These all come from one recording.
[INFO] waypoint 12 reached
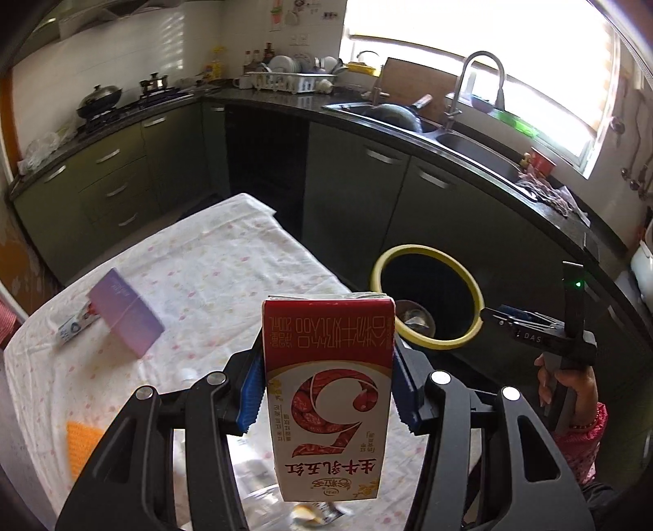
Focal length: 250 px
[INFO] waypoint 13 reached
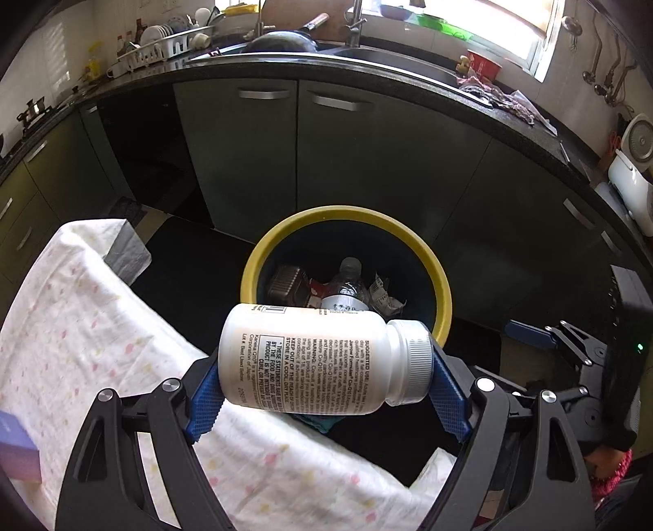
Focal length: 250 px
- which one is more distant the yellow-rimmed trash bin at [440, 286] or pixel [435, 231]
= pixel [435, 231]
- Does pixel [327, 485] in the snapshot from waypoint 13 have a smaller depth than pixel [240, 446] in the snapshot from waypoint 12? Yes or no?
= Yes.
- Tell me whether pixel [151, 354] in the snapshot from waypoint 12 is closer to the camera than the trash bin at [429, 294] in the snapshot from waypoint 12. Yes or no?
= Yes.
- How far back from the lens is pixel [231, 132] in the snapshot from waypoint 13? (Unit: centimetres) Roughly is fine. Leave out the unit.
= 57
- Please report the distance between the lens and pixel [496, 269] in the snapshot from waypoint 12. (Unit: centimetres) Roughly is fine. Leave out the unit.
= 66
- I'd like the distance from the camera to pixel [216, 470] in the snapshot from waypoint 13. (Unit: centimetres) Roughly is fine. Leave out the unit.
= 12
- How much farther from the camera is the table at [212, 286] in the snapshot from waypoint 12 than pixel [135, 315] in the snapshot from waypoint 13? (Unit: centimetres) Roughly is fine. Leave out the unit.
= 16
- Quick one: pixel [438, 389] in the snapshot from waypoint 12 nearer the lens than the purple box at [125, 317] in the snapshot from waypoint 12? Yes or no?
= Yes.
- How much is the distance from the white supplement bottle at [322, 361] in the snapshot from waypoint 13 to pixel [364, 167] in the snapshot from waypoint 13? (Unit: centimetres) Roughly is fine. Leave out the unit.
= 53
